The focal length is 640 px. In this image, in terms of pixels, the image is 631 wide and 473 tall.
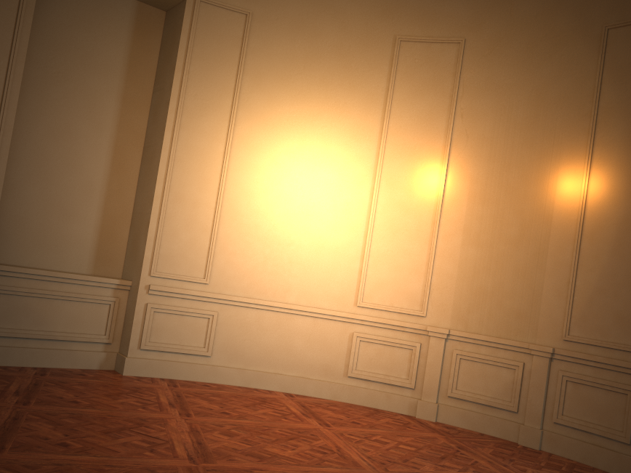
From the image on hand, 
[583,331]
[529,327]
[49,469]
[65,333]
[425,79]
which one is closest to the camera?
[49,469]

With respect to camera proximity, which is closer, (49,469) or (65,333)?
(49,469)

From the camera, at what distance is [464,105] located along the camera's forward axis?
638 centimetres

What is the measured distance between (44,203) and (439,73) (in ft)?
13.3

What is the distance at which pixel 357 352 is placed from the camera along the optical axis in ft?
21.1

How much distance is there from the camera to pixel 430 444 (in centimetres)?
508

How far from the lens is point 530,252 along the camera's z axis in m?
5.82

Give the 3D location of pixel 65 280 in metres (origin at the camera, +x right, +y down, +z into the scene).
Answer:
(-2.33, 0.42, 6.12)

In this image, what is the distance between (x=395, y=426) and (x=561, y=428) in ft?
4.62

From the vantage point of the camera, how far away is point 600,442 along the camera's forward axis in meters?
5.08

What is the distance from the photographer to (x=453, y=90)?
6430 mm

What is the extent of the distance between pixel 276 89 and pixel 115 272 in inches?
98.5

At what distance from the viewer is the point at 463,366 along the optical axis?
603 centimetres

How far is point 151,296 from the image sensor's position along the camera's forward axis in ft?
20.7

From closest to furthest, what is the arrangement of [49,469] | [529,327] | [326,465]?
1. [49,469]
2. [326,465]
3. [529,327]

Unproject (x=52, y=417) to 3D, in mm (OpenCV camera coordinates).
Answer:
(-1743, 1204, 4338)

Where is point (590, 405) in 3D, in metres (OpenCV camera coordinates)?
(2.28, 1.40, 5.21)

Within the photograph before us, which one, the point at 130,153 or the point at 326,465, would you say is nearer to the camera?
the point at 326,465

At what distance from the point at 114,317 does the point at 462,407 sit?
3.47 metres

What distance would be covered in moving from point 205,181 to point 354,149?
155 cm

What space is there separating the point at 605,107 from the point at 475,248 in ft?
5.55

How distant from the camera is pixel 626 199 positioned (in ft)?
17.3

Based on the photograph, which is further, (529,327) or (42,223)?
(42,223)
